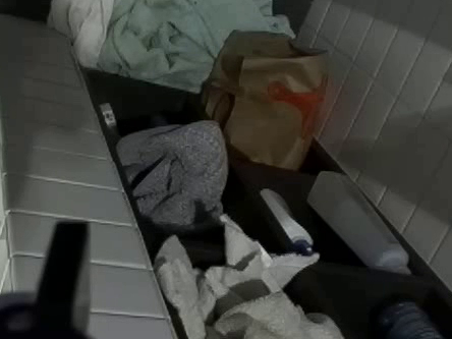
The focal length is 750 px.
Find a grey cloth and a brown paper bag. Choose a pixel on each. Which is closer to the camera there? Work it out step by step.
Grey cloth: at (175, 154), depth ≈ 104.4 cm
Brown paper bag: at (265, 86), depth ≈ 121.7 cm
Comparison: 104.4 < 121.7
Closer to the camera: grey cloth
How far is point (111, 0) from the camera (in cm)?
132.6
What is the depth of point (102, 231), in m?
0.771
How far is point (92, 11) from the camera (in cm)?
131.9
